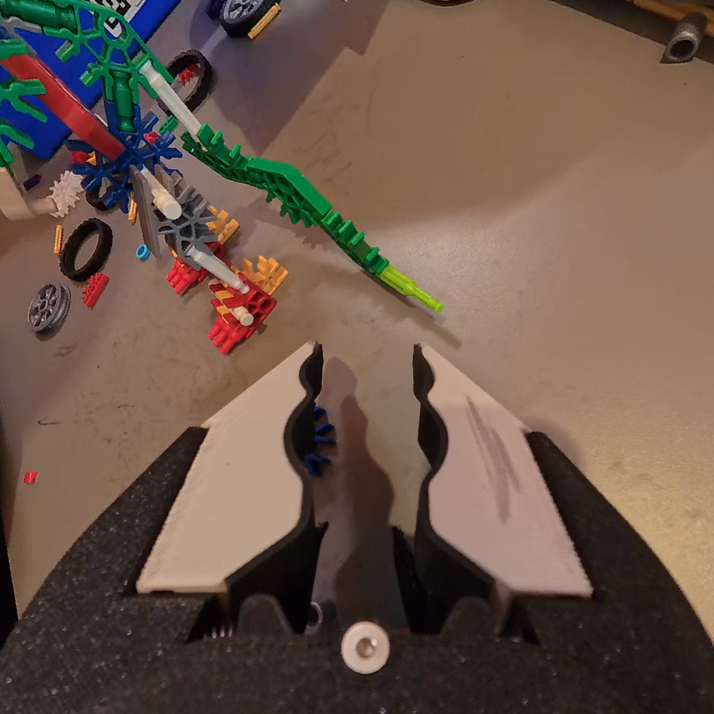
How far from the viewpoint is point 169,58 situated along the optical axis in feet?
1.06

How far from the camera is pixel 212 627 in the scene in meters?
0.06

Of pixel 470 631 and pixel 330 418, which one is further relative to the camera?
pixel 330 418

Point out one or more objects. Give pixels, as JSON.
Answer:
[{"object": "blue toothed connector", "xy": [321, 440]}]

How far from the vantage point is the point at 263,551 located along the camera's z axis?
65 mm

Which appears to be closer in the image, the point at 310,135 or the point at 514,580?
the point at 514,580

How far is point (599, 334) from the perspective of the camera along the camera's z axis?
0.427 feet

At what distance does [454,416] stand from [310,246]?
13.2 centimetres

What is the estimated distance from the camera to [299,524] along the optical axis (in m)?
0.07

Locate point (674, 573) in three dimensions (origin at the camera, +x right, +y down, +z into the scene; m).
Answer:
(0.085, 0.059, 0.101)

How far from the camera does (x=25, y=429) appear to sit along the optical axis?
26.1cm

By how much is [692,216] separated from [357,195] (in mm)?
130

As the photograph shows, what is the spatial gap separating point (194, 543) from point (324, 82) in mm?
247

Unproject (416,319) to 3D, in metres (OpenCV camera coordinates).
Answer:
(0.024, -0.014, 0.162)

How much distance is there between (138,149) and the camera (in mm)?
151

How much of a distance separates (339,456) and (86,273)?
22.8 cm

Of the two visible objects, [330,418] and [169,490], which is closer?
[169,490]

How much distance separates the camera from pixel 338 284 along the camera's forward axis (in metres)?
0.18
